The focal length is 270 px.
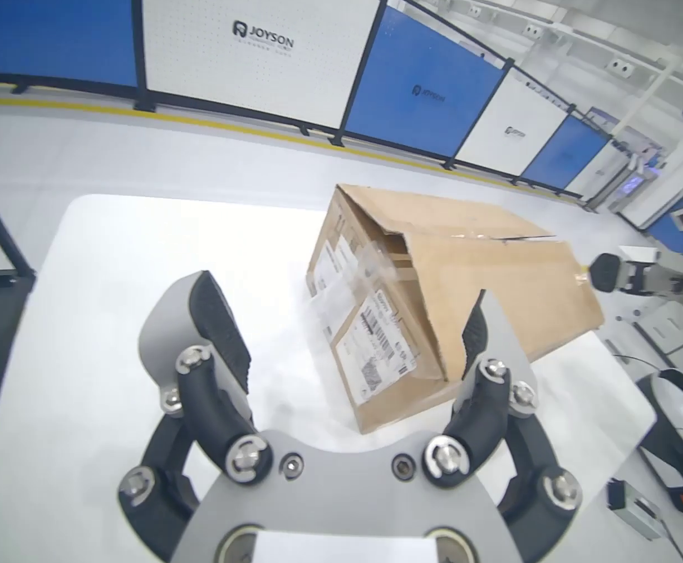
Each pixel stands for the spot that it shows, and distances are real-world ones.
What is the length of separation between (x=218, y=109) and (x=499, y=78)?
9.084 feet

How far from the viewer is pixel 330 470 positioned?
0.055 metres

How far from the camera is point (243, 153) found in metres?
1.982

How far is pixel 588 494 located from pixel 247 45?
2731mm

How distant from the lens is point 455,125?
2877mm

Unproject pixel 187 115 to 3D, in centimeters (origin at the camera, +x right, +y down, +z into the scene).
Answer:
(-123.2, -132.6, 206.1)

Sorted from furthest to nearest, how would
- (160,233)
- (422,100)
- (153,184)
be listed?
(422,100) → (153,184) → (160,233)

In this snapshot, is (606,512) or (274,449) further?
(606,512)

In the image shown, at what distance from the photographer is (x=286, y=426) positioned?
281 mm

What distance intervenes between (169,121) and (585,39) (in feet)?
18.910

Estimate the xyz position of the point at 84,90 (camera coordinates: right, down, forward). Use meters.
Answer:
(-1.814, -1.347, 1.728)

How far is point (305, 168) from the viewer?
2.143 metres

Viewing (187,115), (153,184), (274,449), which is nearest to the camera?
(274,449)

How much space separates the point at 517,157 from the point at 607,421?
4.149m

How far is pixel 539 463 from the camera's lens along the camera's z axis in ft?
0.216

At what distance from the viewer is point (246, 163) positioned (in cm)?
191.4

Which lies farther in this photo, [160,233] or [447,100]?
[447,100]

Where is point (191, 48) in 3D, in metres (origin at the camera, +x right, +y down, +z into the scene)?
(-1.054, -1.631, 1.759)

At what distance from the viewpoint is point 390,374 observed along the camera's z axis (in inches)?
9.40

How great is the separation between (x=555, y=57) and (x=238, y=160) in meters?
5.204

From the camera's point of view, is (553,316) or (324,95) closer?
(553,316)

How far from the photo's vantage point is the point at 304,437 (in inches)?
11.05

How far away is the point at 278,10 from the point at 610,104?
5.063 m
